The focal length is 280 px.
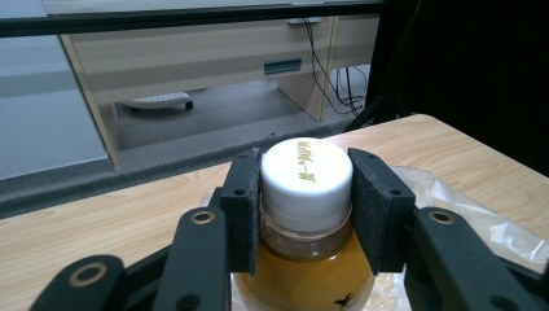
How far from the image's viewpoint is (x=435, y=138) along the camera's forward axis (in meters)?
0.518

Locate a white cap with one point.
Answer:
(306, 174)

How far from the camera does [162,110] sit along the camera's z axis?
1850mm

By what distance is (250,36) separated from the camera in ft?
4.358

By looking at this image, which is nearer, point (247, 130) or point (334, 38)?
point (334, 38)

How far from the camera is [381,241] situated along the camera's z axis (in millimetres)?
73

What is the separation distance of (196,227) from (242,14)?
39.37 inches

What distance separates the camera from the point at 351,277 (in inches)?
3.18

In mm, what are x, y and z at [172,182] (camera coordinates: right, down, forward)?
(-145, 39, 402)

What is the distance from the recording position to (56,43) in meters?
1.017

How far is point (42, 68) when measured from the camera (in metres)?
1.034

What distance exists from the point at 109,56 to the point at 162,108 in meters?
0.743

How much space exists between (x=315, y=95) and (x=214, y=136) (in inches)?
26.27

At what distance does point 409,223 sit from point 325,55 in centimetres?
160.5

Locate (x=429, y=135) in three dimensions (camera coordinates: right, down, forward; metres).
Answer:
(0.292, -0.037, 0.523)

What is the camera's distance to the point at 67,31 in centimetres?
76.1

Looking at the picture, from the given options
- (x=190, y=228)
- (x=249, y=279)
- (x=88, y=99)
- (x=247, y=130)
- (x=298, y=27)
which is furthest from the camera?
(x=247, y=130)

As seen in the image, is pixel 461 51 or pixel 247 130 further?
pixel 247 130

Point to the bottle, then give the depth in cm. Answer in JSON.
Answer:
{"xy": [304, 258], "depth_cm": 7.9}
